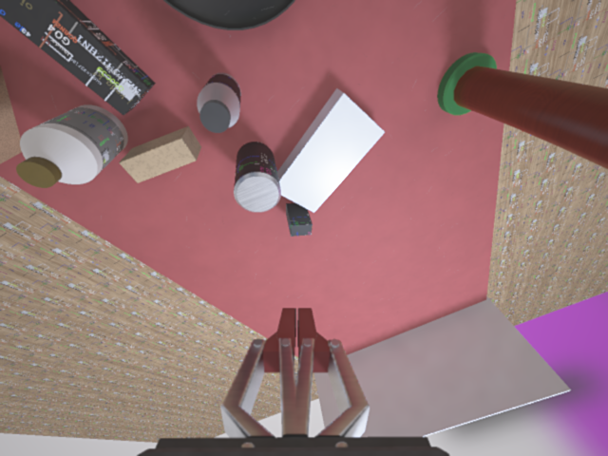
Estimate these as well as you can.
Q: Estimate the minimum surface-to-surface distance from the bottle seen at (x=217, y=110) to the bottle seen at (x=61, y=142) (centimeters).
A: ~13.6 cm
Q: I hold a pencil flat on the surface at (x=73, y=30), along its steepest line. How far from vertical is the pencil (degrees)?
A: ~90 degrees
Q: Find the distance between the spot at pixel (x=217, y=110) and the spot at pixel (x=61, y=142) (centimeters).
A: ~18.1 cm
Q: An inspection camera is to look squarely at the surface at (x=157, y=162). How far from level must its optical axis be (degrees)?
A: ~90 degrees
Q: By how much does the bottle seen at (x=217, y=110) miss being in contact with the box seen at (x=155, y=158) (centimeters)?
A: ~5.5 cm
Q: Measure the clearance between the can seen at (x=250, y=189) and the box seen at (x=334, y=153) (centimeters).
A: ~1.3 cm
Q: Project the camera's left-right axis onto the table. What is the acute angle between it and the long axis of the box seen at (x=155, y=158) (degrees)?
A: ~17 degrees
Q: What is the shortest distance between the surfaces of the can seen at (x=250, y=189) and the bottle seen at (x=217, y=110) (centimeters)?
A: ~5.5 cm
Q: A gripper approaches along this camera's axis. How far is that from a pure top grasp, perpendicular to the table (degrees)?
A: ~41 degrees
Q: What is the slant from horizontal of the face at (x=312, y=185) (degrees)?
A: ~0 degrees
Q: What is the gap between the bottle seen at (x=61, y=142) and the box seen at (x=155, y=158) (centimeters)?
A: ~0.8 cm
